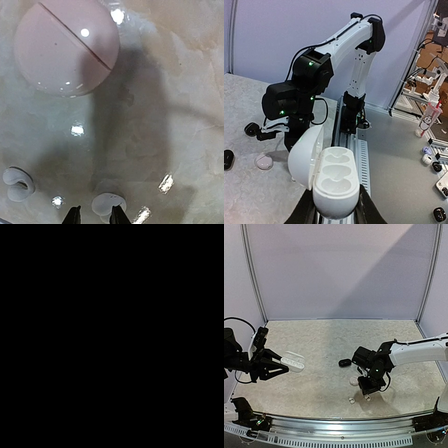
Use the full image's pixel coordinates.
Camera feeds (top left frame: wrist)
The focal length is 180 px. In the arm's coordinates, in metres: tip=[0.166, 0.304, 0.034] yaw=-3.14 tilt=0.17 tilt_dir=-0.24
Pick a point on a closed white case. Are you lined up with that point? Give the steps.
Closed white case: at (67, 46)
Spot straight below the gripper: (101, 185)
Gap right in the image ≈ -0.011 m
Gap up in the image ≈ 0.088 m
Image right, in the arm's axes = (cos(yaw), sin(yaw)) = (cos(-3.14), sin(-3.14)) = (-1.000, -0.002)
Image up, in the arm's axes = (-sin(yaw), cos(yaw)) = (0.002, -1.000)
Move = gap right × image right + gap up × image up = -0.011 × (-1.000, -0.002) + 0.088 × (0.002, -1.000) = (0.011, -0.088) m
New position = tip + move = (0.166, 0.304) + (0.011, -0.088) = (0.177, 0.216) m
Distance to move = √(0.011² + (-0.088)²) = 0.089 m
Lined up (within 0.02 m)? 0.089 ≥ 0.02, so no
